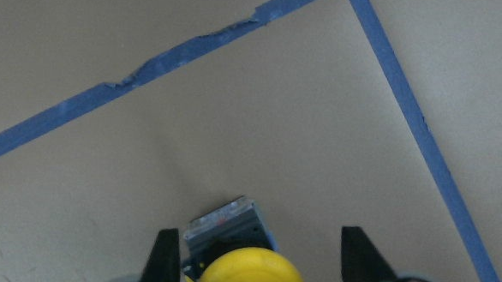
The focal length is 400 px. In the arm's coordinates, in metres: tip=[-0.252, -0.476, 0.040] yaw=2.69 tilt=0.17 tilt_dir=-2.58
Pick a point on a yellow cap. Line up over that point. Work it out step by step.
Yellow cap: at (249, 279)
Spot straight below the gripper: (259, 249)
Gap right in the picture ≈ -0.008 m
Gap up in the picture ≈ 0.001 m
Picture right, in the arm's axes = (cos(yaw), sin(yaw)) = (cos(2.69), sin(2.69)) = (-0.900, 0.436)
Picture up, in the arm's axes = (-sin(yaw), cos(yaw)) = (-0.436, -0.900)
Move = gap right × picture right + gap up × picture up = -0.008 × (-0.900, 0.436) + 0.001 × (-0.436, -0.900) = (0.007, -0.004) m
Target = tip + move = (-0.252, -0.476) + (0.007, -0.004) = (-0.245, -0.480) m
Distance to move = √(0.007² + (-0.004)²) = 0.008 m
Lined up to begin with (within 0.02 m)? 0.008 < 0.02, so yes
